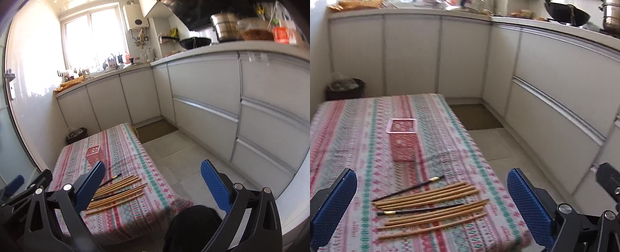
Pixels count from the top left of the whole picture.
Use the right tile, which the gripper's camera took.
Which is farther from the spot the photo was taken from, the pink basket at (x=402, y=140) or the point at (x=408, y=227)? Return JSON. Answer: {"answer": "pink basket at (x=402, y=140)"}
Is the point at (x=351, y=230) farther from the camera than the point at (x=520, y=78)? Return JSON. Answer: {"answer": false}
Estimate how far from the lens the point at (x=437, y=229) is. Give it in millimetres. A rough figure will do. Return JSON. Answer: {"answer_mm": 342}
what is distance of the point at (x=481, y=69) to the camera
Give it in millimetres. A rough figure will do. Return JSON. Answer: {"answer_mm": 1485}
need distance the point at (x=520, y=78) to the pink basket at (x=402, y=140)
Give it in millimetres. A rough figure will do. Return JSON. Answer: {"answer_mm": 878}
